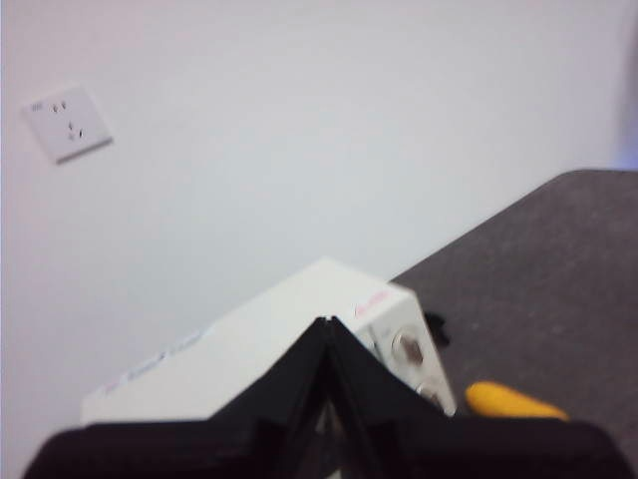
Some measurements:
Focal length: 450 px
> What's the camera depth reading for pixel (271, 359)?
[a] 92.9 cm [b] 65.4 cm [c] 46.1 cm [d] 131.9 cm
[c] 46.1 cm
> Pick the nearer of pixel (504, 92) and pixel (306, 348).
[a] pixel (504, 92) [b] pixel (306, 348)
[b] pixel (306, 348)
> How big is the depth gap between pixel (165, 285) and pixel (91, 81)?
[a] 2.9 cm [b] 5.5 cm [c] 1.5 cm [d] 10.4 cm
[d] 10.4 cm
> Pick the nearer of pixel (289, 87) and pixel (328, 415).
[a] pixel (289, 87) [b] pixel (328, 415)
[b] pixel (328, 415)
> How far is it from pixel (504, 92) over to pixel (165, 285)?
[a] 80.7 cm [b] 175.1 cm [c] 380.1 cm
[a] 80.7 cm
